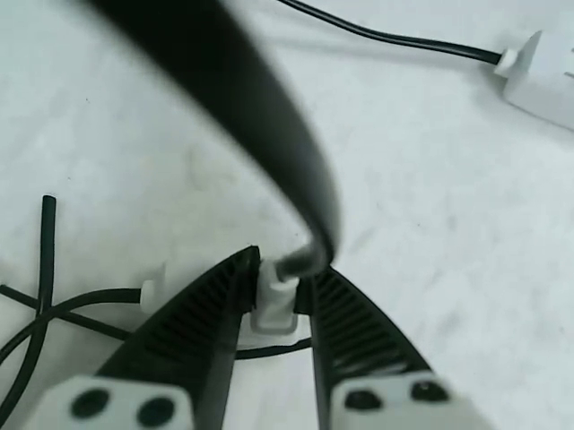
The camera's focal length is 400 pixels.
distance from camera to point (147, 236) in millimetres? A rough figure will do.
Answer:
About 156 millimetres.
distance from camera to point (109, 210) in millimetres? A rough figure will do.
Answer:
About 158 millimetres.
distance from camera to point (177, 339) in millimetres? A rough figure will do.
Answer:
About 93 millimetres.
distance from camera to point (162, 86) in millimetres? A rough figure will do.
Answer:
About 172 millimetres.
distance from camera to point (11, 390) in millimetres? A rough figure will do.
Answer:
About 139 millimetres.
